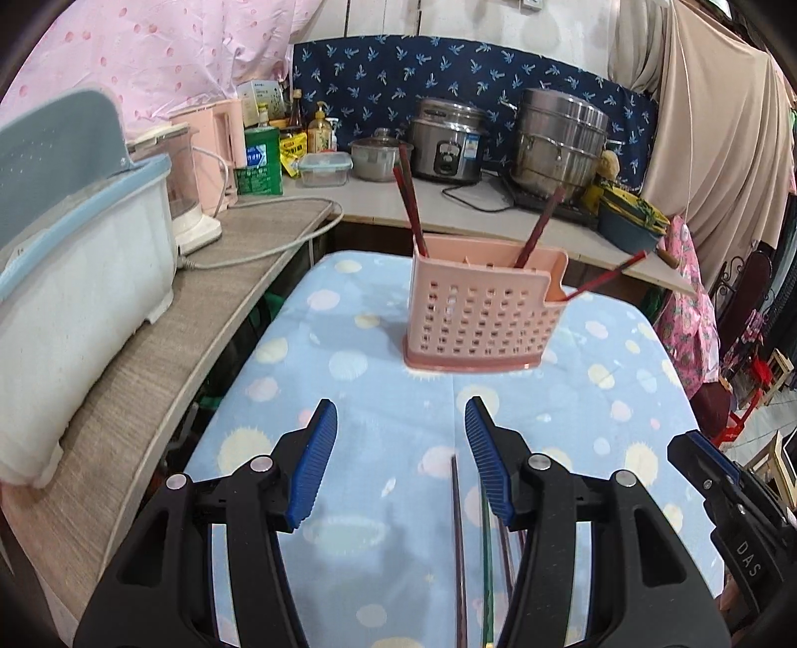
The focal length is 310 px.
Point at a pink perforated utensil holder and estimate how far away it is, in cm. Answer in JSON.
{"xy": [477, 311], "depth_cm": 30.8}
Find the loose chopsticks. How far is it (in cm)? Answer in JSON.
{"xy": [458, 548], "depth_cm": 21.1}
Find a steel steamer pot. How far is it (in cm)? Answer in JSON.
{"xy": [560, 142], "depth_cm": 62.5}
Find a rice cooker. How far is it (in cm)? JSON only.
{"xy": [448, 145], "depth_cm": 76.0}
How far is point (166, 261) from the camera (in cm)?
27.4
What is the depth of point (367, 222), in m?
0.628
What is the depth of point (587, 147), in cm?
61.6
